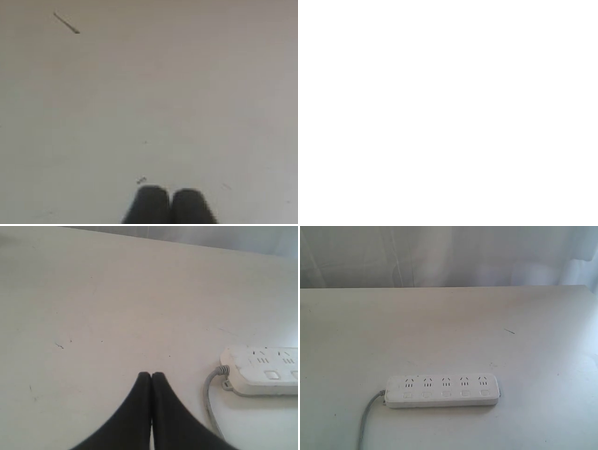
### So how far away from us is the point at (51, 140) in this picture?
Roughly 14.4 inches

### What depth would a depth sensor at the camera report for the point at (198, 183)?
Roughly 14.0 inches

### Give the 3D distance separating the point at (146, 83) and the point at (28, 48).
Roughly 3.8 inches

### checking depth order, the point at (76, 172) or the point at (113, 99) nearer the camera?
The point at (76, 172)

